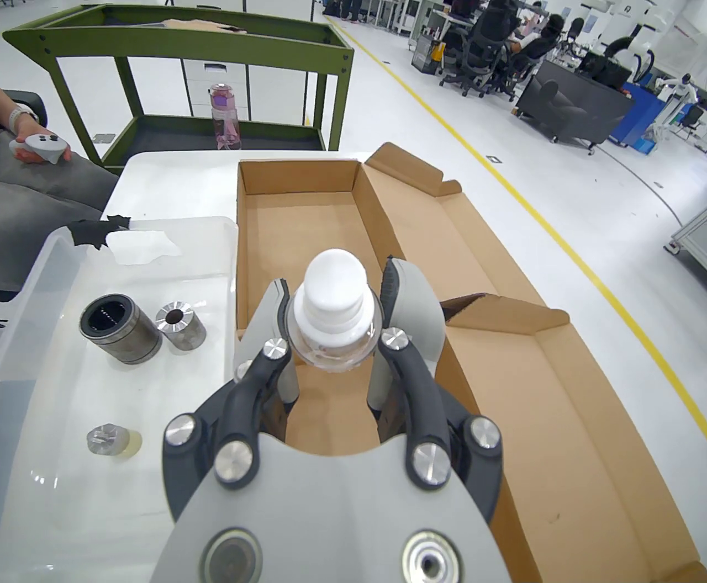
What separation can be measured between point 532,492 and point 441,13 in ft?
17.38

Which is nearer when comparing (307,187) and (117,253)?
(117,253)

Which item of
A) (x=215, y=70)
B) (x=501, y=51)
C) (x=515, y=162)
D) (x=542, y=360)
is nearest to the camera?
(x=542, y=360)

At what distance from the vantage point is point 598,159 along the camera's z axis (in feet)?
9.63

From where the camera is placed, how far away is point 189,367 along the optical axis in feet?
0.99

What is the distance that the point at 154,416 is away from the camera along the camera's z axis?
26.7 centimetres

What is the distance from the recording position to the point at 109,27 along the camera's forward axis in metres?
0.45

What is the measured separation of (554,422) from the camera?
0.961 feet

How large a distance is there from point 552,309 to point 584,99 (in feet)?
11.99

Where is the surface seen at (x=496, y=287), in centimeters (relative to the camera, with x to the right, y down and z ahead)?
(26.3, 1.0, 45.0)

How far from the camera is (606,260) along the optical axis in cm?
164.4

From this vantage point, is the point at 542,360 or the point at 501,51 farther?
the point at 501,51

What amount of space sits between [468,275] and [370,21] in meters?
7.24

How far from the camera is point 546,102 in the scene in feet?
9.27

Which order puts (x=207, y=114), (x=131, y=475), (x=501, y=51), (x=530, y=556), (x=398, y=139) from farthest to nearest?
1. (x=501, y=51)
2. (x=398, y=139)
3. (x=207, y=114)
4. (x=131, y=475)
5. (x=530, y=556)

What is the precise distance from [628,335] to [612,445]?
1.50 m

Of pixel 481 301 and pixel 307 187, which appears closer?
pixel 481 301

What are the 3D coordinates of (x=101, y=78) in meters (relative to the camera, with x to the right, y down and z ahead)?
(-2.161, -1.812, 2.133)

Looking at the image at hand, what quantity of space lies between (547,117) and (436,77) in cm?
171.1

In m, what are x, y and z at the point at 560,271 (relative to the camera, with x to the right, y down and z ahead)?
(1.247, -0.055, 1.464)

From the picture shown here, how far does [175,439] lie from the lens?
0.07 meters

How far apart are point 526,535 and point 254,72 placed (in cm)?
216.2

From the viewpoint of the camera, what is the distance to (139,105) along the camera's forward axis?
866 millimetres
